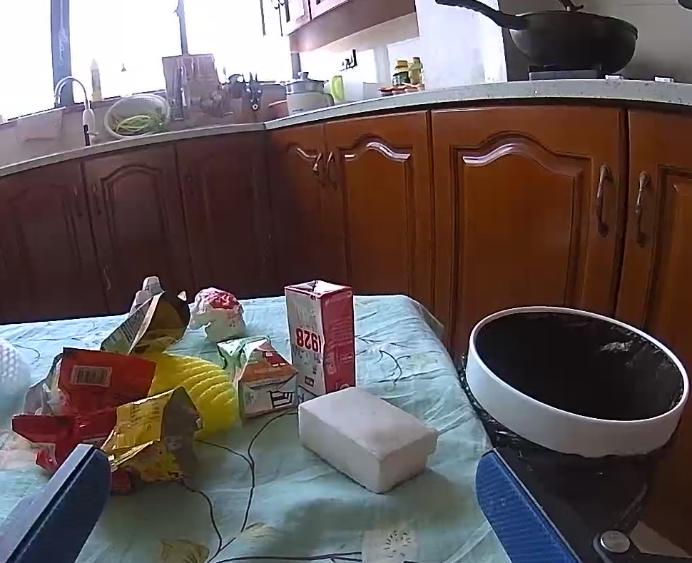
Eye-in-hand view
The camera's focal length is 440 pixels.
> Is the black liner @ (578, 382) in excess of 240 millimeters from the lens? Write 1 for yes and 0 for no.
1
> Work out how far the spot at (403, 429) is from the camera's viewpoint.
The spot at (403, 429) sits about 245 millimeters away.
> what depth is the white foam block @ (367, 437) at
About 236 millimeters.
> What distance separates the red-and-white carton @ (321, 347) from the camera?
326 millimeters from the camera.
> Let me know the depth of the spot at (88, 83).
About 1666 millimeters.
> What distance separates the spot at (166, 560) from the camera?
It's about 179 millimeters away.
